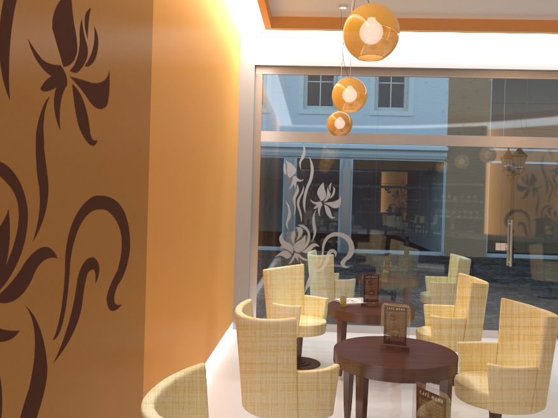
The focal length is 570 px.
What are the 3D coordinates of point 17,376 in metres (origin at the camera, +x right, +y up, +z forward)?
(-0.92, -0.59, 2.02)

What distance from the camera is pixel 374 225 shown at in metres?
7.53

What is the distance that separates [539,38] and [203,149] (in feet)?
15.5

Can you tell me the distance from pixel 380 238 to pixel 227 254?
2061 mm

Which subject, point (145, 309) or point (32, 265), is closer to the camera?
point (32, 265)

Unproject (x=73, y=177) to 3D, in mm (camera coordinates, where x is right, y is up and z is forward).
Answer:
(-872, 133, 2435)

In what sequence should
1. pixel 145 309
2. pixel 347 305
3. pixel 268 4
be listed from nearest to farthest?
1. pixel 145 309
2. pixel 347 305
3. pixel 268 4

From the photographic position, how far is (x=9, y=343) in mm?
1959

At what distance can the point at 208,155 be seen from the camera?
5.51 metres

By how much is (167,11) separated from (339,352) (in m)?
2.62

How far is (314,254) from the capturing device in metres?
7.58

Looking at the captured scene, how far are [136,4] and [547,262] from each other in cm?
628

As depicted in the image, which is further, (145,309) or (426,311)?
(426,311)

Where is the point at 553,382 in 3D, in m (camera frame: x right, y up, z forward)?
(2.73, -1.72, 5.64)

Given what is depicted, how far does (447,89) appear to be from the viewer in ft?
24.4

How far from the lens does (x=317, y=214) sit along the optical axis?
7.57m

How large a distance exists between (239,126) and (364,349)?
418 cm

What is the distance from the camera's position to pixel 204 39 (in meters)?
5.12

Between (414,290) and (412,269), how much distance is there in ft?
0.92

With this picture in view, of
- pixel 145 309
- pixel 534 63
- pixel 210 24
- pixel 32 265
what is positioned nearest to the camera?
pixel 32 265

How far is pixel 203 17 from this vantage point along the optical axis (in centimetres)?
507

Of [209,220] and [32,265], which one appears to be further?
[209,220]

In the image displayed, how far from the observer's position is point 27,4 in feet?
6.57
